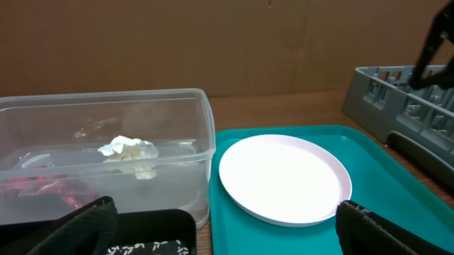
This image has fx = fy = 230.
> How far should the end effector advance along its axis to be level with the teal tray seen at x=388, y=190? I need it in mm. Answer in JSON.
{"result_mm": 187}
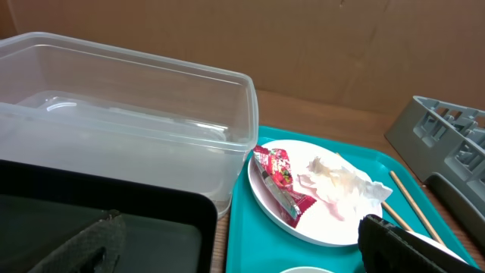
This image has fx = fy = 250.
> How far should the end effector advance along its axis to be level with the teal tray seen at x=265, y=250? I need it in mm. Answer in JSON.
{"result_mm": 112}
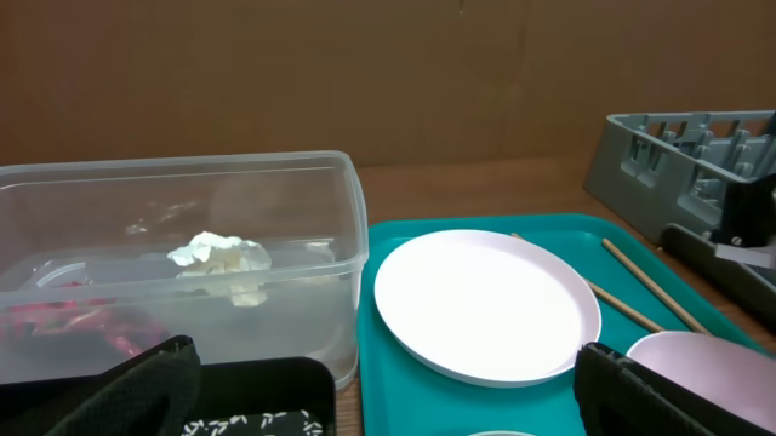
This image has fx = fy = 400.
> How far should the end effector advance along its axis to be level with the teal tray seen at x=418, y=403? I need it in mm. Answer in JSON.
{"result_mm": 113}
